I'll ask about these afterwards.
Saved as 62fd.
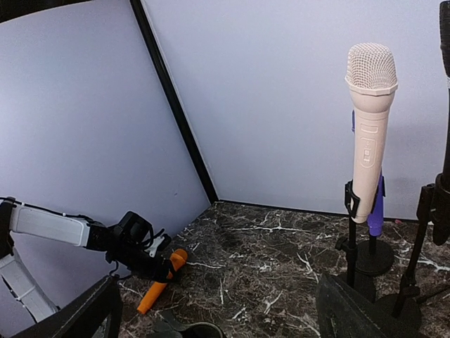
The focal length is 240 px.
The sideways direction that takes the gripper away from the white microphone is left.
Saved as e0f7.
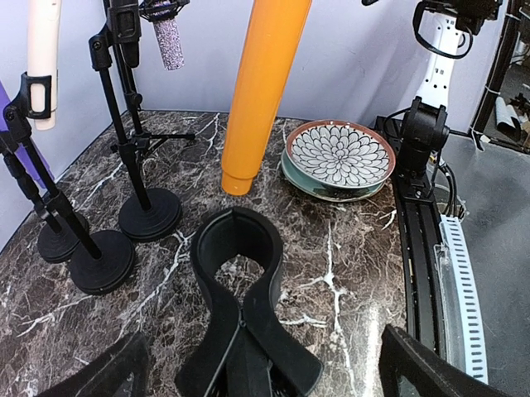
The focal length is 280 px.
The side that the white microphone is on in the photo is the left.
